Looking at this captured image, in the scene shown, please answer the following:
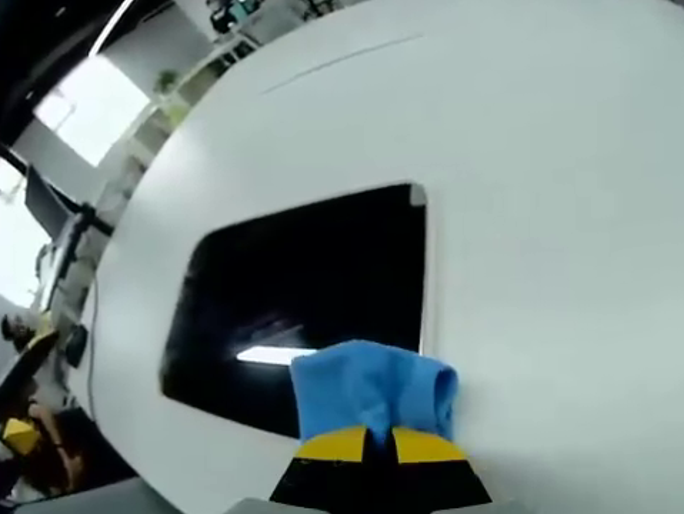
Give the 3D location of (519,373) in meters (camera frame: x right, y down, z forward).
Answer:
(0.078, 0.050, 0.109)

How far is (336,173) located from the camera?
0.238 m

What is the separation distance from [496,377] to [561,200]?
0.108 m

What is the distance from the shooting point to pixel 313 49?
525mm

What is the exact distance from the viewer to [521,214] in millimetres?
146

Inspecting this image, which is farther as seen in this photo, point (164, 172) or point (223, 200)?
point (164, 172)

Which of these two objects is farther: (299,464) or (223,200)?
(223,200)

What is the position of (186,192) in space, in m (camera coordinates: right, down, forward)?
(-0.233, -0.102, 0.403)

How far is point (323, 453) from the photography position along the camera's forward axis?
82 millimetres

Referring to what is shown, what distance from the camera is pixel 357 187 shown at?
21.7cm

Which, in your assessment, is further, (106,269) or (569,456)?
(106,269)

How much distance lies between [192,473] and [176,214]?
1.083ft

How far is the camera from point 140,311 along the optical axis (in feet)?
1.010

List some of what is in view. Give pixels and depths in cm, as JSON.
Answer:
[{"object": "cloth", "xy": [371, 389], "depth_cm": 10.8}]

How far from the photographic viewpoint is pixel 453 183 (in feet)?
0.586

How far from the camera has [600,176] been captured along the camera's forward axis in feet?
0.430

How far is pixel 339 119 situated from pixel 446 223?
0.183 m

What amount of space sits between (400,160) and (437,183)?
0.041 m
